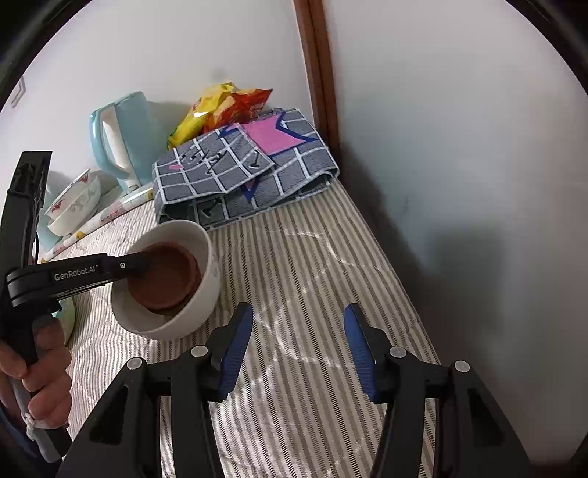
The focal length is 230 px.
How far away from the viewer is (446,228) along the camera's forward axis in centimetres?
26.3

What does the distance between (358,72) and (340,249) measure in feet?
1.10

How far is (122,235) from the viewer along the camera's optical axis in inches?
12.25

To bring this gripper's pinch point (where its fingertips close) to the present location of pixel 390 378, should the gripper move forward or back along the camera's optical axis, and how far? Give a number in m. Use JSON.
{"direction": "back", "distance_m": 0.067}

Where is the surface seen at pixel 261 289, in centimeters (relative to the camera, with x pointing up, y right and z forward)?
(-3.8, -3.6, 21.7)

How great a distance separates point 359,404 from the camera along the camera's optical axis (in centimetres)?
14.2

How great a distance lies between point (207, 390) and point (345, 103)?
20.94 inches

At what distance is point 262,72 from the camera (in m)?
0.41

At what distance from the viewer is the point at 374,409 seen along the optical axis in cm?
13.8

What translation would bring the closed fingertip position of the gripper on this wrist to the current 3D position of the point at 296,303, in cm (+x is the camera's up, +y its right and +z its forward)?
(-1.2, -0.4, 7.5)

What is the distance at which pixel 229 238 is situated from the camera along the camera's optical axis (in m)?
0.26

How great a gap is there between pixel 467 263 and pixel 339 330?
0.646ft

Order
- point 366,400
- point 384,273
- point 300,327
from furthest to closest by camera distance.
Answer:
point 384,273, point 300,327, point 366,400

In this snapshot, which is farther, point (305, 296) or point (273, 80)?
point (273, 80)

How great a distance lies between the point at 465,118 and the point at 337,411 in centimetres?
29.9

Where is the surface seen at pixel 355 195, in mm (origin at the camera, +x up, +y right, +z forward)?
(142, 149, 564)

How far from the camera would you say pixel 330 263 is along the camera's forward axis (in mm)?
226

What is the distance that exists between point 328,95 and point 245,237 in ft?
1.39

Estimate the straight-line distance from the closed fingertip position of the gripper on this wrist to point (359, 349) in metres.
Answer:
0.05

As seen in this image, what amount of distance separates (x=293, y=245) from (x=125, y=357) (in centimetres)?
23.8

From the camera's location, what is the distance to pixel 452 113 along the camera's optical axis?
170 millimetres

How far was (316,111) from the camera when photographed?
1.629ft

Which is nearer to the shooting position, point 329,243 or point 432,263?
point 329,243

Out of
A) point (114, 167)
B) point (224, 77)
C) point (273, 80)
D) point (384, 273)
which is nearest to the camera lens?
point (384, 273)

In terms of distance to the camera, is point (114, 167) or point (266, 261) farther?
point (114, 167)

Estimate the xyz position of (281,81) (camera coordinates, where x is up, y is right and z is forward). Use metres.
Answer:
(0.409, -0.041, 0.435)

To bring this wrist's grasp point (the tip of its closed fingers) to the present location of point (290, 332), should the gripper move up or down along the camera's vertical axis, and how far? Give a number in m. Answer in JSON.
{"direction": "down", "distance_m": 0.035}
